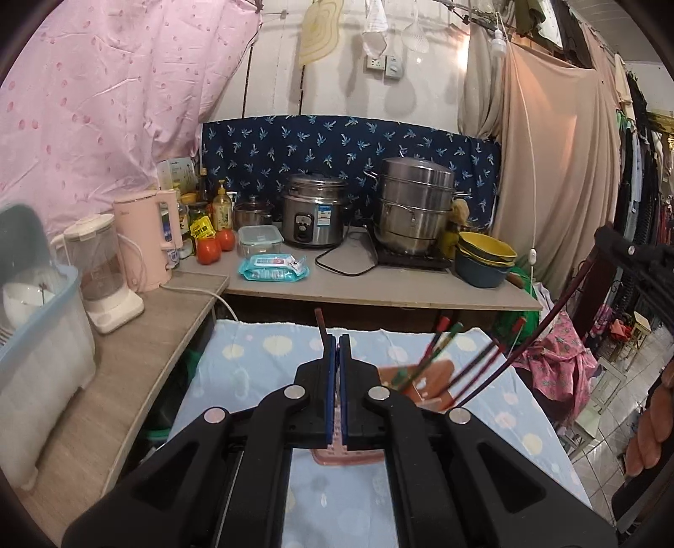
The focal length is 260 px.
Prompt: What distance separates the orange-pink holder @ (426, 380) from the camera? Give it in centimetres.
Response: Around 33.4 centimetres.

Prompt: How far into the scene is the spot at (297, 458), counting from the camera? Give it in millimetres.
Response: It's roughly 298 millimetres from the lens.

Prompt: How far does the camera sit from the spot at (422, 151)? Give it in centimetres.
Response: Somewhere near 104.8 centimetres.

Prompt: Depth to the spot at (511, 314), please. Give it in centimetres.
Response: Looks like 89.3 centimetres.

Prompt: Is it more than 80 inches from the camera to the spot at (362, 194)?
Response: No.

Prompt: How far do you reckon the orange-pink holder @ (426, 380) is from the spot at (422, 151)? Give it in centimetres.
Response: About 104.0 centimetres, straight-line.

